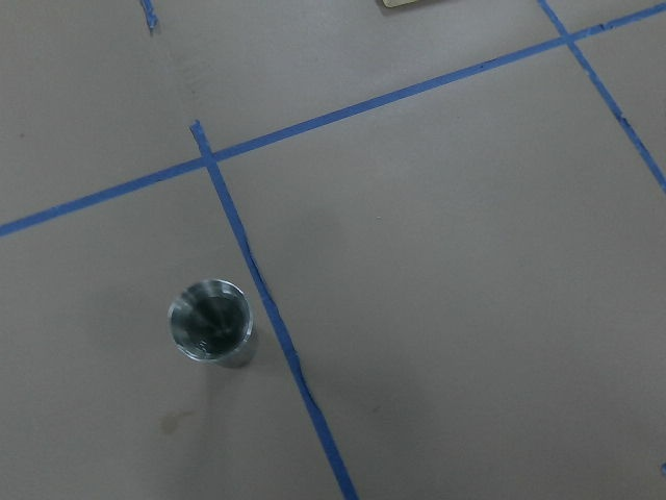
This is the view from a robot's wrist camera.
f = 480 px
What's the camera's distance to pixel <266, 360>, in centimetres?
39.1
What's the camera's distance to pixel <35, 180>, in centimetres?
41.6
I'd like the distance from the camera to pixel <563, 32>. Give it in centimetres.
51.9
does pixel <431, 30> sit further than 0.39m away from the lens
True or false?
true
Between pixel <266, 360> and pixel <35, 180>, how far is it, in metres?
0.253
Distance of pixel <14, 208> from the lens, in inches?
16.0
